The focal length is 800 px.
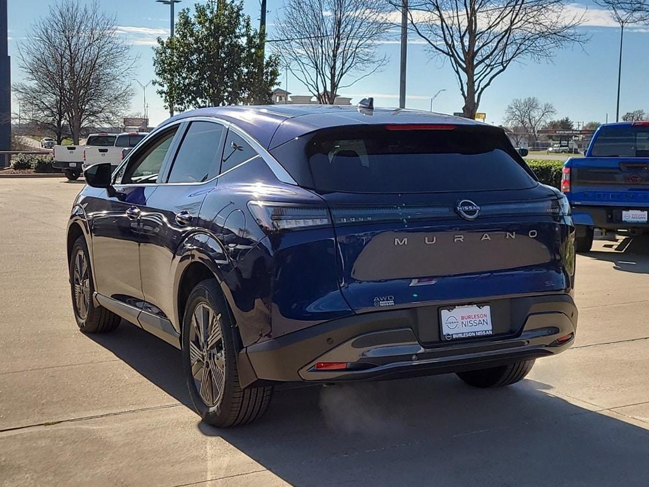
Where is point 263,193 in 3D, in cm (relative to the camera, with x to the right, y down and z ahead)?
(-31, -25, 405)

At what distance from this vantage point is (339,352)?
379cm

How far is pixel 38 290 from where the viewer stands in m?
8.40

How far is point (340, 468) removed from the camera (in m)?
3.92

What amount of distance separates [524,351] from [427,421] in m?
0.76

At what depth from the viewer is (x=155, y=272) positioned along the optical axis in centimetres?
512

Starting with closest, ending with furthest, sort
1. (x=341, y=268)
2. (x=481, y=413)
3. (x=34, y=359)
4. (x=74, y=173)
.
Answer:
(x=341, y=268), (x=481, y=413), (x=34, y=359), (x=74, y=173)

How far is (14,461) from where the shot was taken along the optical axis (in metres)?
4.00

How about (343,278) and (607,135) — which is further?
(607,135)

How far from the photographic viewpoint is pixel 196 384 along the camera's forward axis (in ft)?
15.2

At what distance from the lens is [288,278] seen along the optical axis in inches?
150

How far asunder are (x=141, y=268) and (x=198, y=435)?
4.76ft

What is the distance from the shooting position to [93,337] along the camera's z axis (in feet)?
21.5

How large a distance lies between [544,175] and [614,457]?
1520cm

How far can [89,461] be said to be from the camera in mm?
3992

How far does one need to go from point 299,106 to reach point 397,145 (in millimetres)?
983

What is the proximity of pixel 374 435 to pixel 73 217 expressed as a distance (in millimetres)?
3593

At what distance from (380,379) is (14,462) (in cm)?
188

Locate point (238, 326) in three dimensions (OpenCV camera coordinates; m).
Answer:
(-0.44, 0.42, 4.07)

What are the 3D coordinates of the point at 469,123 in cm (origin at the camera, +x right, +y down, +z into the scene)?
(83, -69, 453)

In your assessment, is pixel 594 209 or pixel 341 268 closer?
pixel 341 268

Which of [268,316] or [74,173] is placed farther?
[74,173]

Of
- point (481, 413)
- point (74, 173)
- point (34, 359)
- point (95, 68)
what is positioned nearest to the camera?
point (481, 413)
